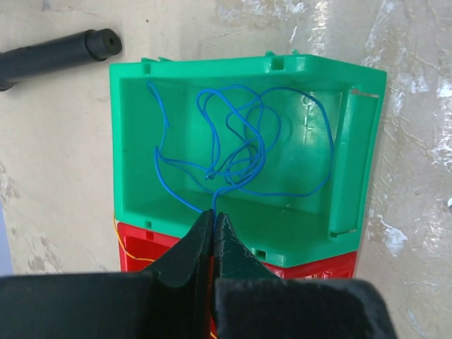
In the left-right direction, the green plastic bin near (289,232) is displaced from the claw by 4.9 cm right.
The gripper's remaining advance to be level with the green plastic bin near (289,232) is 1.4 cm.
